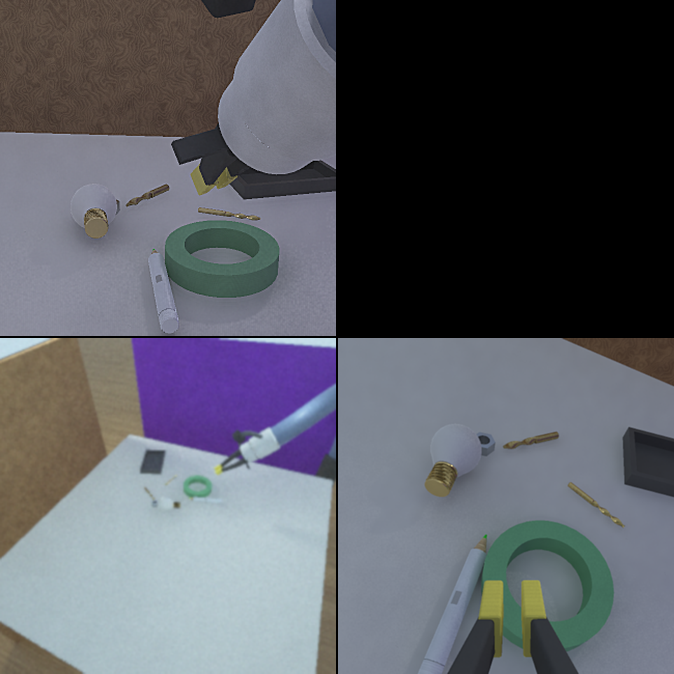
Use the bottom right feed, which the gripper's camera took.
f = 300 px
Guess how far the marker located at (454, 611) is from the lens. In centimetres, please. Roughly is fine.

24 centimetres

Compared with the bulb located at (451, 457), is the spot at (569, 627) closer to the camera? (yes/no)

Yes

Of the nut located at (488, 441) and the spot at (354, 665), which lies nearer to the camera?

The spot at (354, 665)

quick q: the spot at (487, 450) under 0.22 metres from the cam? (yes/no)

No

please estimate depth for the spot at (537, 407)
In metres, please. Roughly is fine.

0.44 metres

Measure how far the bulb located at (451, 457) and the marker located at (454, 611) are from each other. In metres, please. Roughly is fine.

0.15 metres

